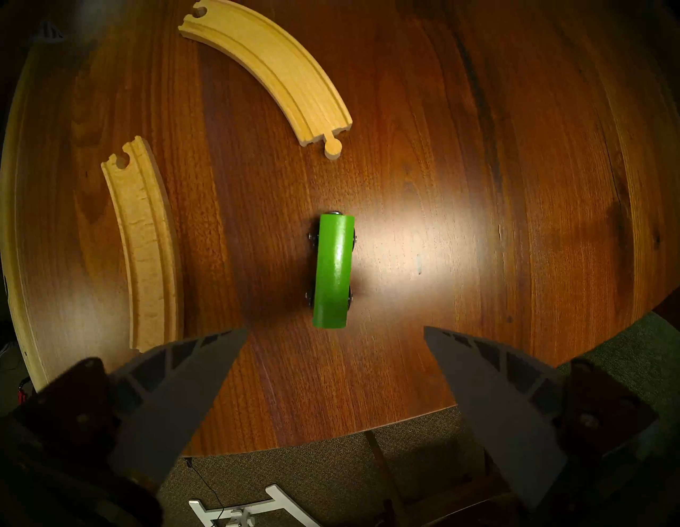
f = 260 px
- Measured from the camera, is the green train near 333,270 farther than point 565,220?
- No
- What's the depth of point 139,270 in this frame? Round it.
- Roughly 0.17 meters
- Of the two, point 442,467 and point 202,218, which is closest to the camera?
- Point 202,218
- depth of point 363,194
Round it.
- Roughly 0.19 meters
- depth from camera for point 358,18
Round it.
- Roughly 0.18 meters
- Depth of point 282,216 from the viewer? Round it.
- Roughly 0.19 meters
- Quick check: how far is point 358,18 from the green train near 333,270? Round it.
- Roughly 0.20 meters
